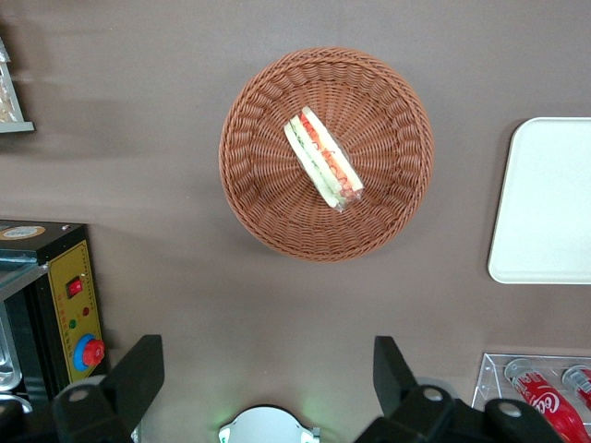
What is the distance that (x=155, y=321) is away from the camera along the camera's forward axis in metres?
0.64

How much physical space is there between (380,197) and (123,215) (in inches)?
16.26

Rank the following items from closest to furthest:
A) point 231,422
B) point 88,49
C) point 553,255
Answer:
1. point 88,49
2. point 553,255
3. point 231,422

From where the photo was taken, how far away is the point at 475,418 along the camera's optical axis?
0.10 metres

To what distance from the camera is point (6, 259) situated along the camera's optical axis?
46.9cm

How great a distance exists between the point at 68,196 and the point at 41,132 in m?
0.10

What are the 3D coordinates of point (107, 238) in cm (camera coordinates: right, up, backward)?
(-31.7, -2.0, -59.4)

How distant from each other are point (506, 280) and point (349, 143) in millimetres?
352

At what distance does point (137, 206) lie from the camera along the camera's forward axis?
575mm

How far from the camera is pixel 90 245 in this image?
59.8 cm

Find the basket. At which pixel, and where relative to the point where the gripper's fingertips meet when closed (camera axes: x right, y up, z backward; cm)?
[267, 111], offset (-3.2, 21.7, -34.8)

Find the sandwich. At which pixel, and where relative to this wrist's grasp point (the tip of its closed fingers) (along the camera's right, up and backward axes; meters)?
(323, 159), offset (0.044, 0.137, -0.288)

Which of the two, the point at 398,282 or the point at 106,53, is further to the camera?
the point at 398,282

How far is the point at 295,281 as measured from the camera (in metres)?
0.61

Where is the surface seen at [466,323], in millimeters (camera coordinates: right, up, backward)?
(298, -172, -630)

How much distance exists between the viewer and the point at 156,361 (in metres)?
0.14

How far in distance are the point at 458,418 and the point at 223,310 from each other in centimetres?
57.1

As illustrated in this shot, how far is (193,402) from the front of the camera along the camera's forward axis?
0.70 meters

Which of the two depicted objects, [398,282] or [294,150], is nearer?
[294,150]
